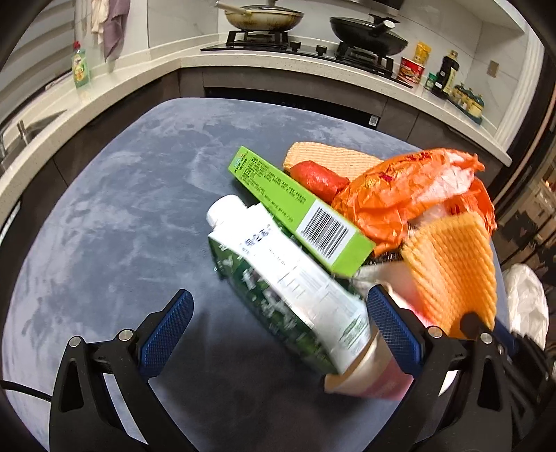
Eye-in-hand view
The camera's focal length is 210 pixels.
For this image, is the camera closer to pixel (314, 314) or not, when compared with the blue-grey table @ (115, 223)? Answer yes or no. Yes.
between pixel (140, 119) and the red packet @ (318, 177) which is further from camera pixel (140, 119)
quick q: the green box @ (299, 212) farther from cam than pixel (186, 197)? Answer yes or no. No.
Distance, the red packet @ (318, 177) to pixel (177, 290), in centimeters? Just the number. 14.9
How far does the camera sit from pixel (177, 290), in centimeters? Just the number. 14.9
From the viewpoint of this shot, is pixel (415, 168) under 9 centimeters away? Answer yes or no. No.
